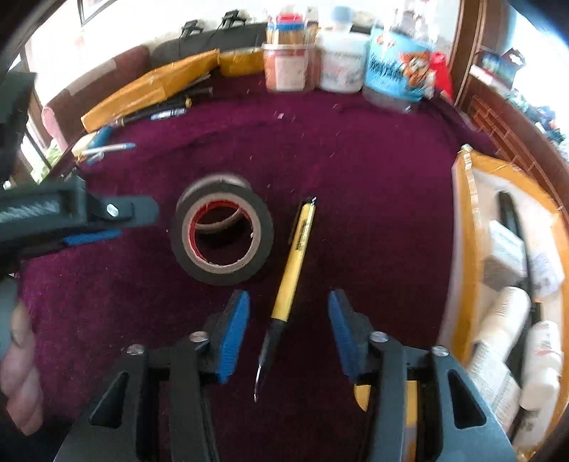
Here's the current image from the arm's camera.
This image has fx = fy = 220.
i need the depth for the open yellow cardboard tray at (465, 226)
A) 24 cm B) 4 cm C) 7 cm D) 13 cm
D)
If I'm looking through this camera, how far away is the dark red velvet tabletop at (355, 170)?
A) 19 cm B) 38 cm
A)
How far into the scene is the yellow-barrelled black-tipped pen at (292, 273), counting from the camera?
A) 13 cm B) 9 cm C) 19 cm D) 27 cm
A)
Quick one: depth of the surface at (238, 246)?
A) 4 cm B) 2 cm C) 7 cm D) 15 cm
D)
Do you think the surface at (398, 345) or the surface at (286, 358) is closer to the camera?
A) the surface at (398, 345) B) the surface at (286, 358)
A)
Find the depth of the surface at (471, 290).
A) 21 cm B) 9 cm C) 14 cm
B)
How far is the yellow-barrelled black-tipped pen at (292, 273) away from the surface at (105, 305)?
A) 8 cm B) 15 cm
B)
How far is the surface at (169, 135) from me, looking through this camera?
A) 23 cm B) 6 cm C) 15 cm D) 10 cm
A)
